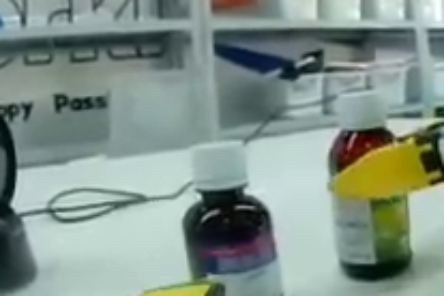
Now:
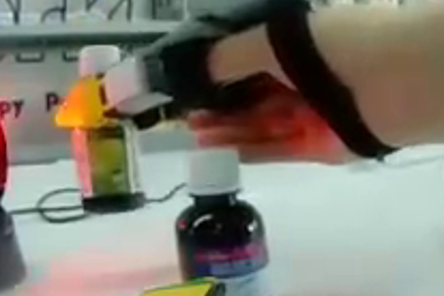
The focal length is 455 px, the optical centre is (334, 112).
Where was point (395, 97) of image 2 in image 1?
moved
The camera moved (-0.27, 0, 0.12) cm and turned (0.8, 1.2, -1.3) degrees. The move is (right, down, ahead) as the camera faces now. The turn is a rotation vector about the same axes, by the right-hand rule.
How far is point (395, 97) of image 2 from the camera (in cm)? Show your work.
In image 1: it moved, so can't triangulate
Estimated depth ≈ 19.2 cm
